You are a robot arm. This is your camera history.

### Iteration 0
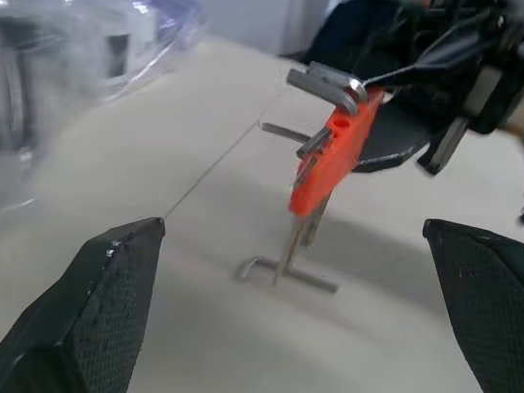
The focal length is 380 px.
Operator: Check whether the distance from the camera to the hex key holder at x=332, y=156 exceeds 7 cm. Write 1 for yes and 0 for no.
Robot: 1
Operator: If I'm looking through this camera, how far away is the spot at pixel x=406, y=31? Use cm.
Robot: approx. 15.2 cm
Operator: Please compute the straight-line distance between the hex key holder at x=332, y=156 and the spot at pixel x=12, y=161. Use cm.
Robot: approx. 25.4 cm
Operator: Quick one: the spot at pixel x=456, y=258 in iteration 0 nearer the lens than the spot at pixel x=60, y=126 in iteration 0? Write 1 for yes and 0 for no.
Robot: 1
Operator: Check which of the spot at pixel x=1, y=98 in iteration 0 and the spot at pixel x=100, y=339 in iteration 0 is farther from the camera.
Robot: the spot at pixel x=1, y=98 in iteration 0

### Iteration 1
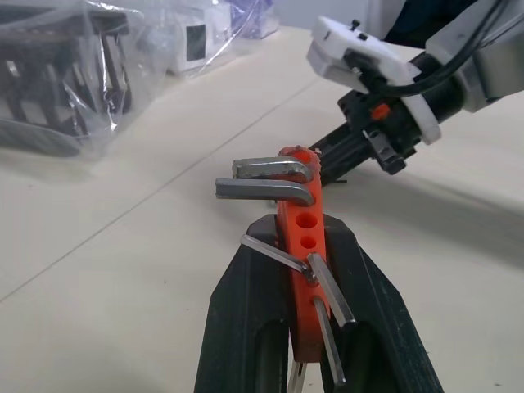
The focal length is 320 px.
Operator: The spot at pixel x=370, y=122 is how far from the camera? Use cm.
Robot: approx. 21.8 cm
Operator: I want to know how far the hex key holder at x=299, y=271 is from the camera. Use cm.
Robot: approx. 6.6 cm
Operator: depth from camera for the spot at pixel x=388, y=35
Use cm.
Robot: approx. 100.3 cm

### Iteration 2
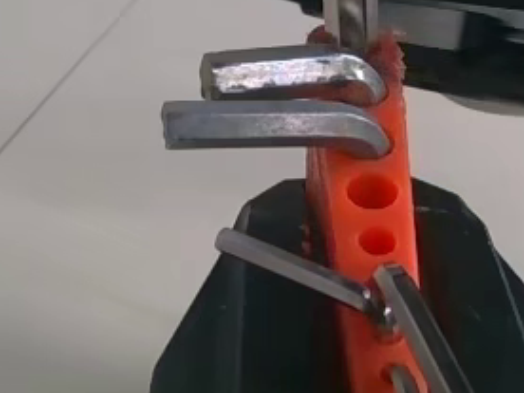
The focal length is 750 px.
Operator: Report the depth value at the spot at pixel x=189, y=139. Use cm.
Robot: approx. 6.7 cm
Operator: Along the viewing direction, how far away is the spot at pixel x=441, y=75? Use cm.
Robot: approx. 13.5 cm
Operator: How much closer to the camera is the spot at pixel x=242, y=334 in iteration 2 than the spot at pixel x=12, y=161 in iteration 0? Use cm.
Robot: 19.8 cm
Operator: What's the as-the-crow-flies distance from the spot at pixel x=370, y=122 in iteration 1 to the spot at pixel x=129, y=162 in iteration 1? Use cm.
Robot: approx. 20.9 cm
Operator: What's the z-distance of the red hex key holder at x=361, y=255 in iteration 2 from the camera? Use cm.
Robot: approx. 7.0 cm
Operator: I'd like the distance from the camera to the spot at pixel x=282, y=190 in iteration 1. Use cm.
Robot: approx. 6.9 cm
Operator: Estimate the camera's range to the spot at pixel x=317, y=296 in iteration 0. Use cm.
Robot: approx. 25.6 cm
